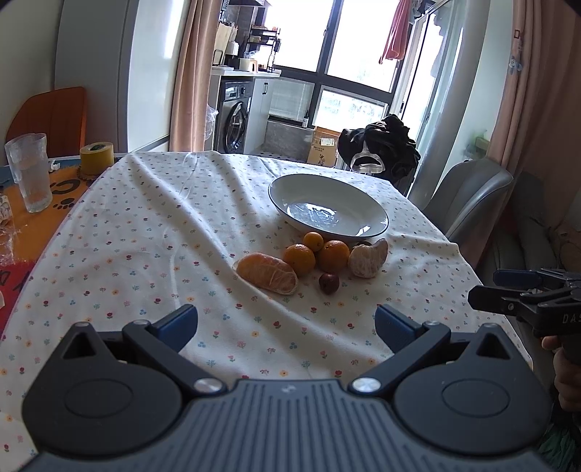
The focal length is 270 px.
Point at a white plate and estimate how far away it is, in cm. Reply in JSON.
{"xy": [309, 189], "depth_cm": 49.9}
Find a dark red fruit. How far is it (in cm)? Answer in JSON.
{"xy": [329, 283], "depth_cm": 31.2}
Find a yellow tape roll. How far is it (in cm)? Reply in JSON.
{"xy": [95, 159], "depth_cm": 43.2}
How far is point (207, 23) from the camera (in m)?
0.95
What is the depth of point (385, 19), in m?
1.90
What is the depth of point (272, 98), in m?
2.71
